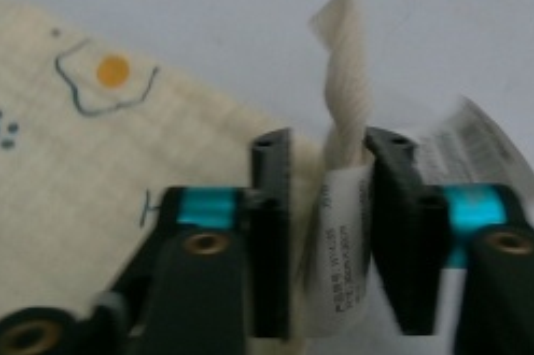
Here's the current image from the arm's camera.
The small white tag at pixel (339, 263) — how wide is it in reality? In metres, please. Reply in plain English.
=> To grasp the small white tag at pixel (339, 263), the gripper must open about 0.010 metres.
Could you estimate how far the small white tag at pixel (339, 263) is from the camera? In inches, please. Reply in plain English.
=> The small white tag at pixel (339, 263) appears at a camera distance of 3.3 inches.
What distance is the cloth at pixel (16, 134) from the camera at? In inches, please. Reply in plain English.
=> In this image, the depth of the cloth at pixel (16, 134) is roughly 5.0 inches.
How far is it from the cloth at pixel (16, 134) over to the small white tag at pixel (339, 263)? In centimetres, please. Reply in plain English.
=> The segment joining the cloth at pixel (16, 134) and the small white tag at pixel (339, 263) has a length of 9.7 centimetres.
